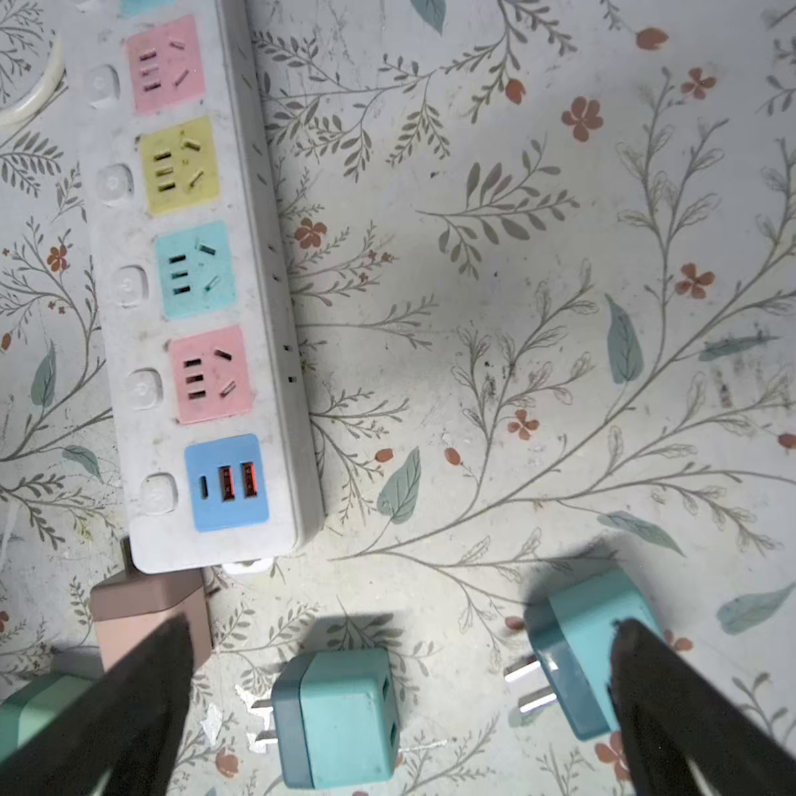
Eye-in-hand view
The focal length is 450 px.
Query: Name the object, the light-blue plug at (575, 648) or the pink plug at (148, 609), that is farther from the gripper's fingertips.
Result: The pink plug
Query: In this wrist photo, which way must the power strip at (202, 296) be shifted sideways to sit at the horizontal centre?
Result: Right
Query: vertically in the picture, does the power strip at (202, 296) go down or up to reach the light-blue plug at (575, 648)?
Result: Down
Query: Across the image, toward the teal plug at (337, 716), which way does the pink plug at (148, 609) need to go? Left or right?
Result: Right
Query: To get the power strip at (202, 296) to the teal plug at (337, 716), which way does it have to go in the frame: down or up?
Result: Down
